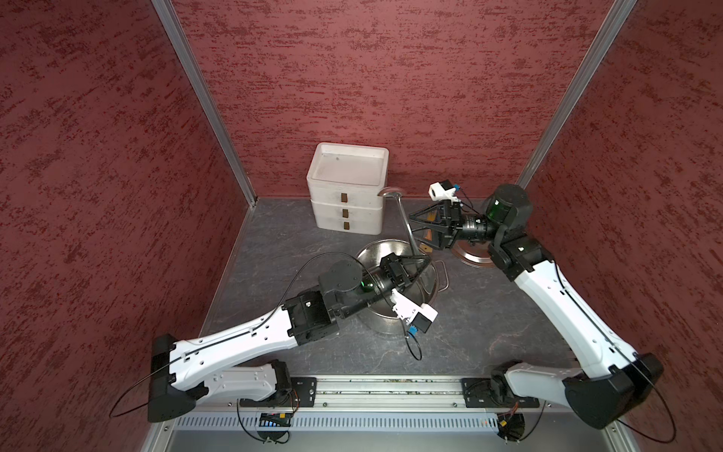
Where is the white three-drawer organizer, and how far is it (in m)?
(345, 183), 0.943 m
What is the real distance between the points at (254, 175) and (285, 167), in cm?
15.0
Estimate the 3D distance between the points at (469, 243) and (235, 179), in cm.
99.0
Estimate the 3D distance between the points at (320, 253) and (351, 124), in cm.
49.3
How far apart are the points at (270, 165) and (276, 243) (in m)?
0.325
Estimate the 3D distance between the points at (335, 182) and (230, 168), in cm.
47.7
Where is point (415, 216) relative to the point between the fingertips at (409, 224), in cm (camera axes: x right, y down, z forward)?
0.7, -1.8, -3.2
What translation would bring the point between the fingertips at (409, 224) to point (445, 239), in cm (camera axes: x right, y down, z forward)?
7.1, 3.1, -1.8
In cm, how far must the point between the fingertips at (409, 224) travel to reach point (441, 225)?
8.0
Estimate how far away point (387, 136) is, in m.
1.018
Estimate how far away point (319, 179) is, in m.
0.954
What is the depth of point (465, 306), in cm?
92.4
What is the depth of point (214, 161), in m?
0.983
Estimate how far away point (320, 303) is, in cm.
48.8
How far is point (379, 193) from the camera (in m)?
0.646
